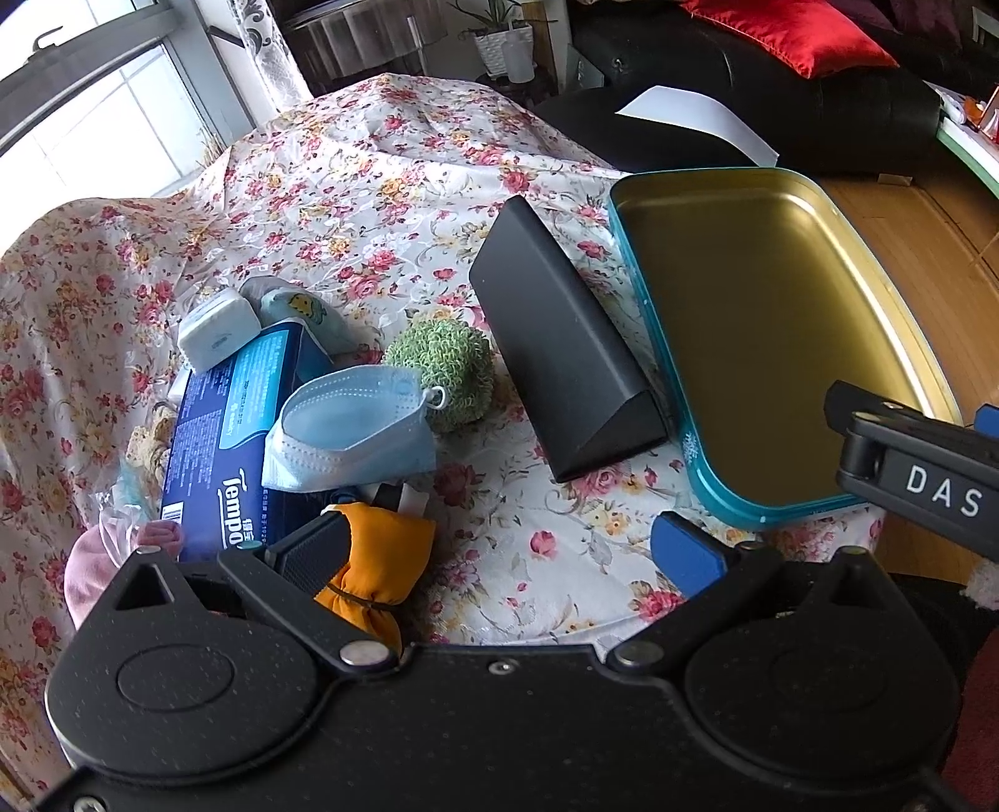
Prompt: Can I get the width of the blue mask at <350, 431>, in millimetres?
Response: About 51mm.

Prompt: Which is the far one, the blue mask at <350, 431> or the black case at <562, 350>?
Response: The black case is more distant.

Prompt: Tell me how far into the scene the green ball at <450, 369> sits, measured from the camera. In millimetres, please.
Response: Close to 218mm.

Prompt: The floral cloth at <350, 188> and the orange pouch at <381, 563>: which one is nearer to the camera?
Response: Should be the orange pouch.

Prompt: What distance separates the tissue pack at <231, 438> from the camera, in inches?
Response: Roughly 8.3in from the viewpoint.

